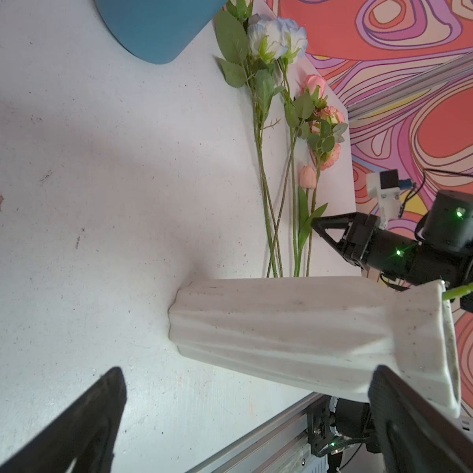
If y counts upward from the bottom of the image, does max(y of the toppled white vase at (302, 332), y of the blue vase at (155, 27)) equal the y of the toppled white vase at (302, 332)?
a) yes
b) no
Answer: b) no
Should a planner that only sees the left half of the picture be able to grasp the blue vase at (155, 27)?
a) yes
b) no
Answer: a) yes
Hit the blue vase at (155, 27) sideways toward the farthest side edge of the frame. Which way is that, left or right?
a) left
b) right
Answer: b) right
